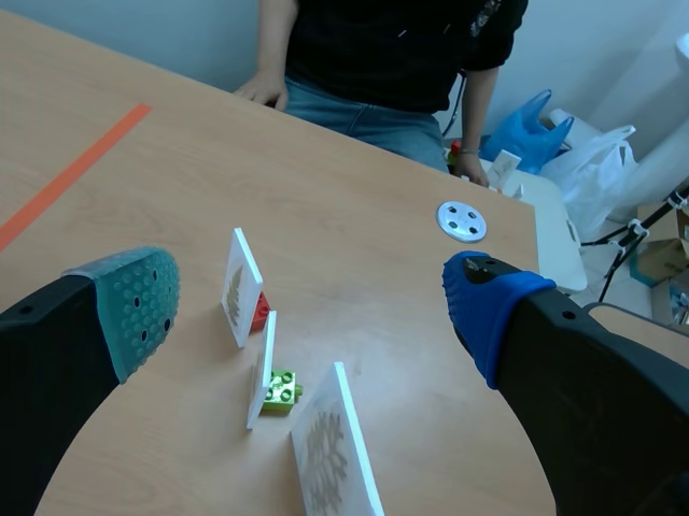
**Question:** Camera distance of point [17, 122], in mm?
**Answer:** 511

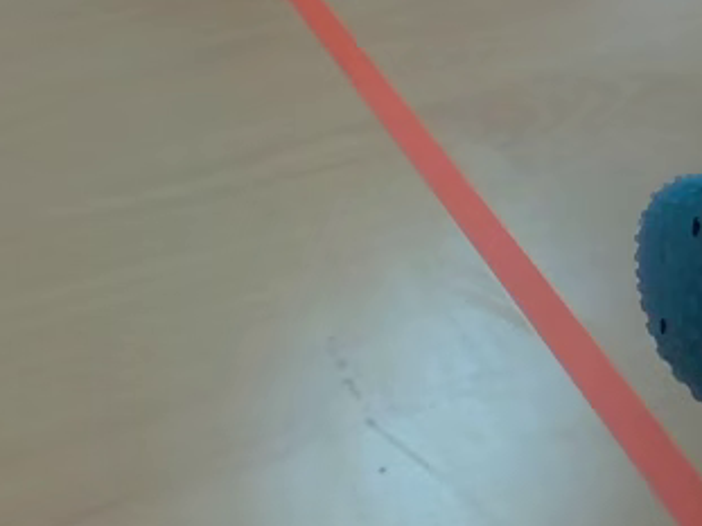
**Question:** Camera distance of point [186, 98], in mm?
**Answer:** 506

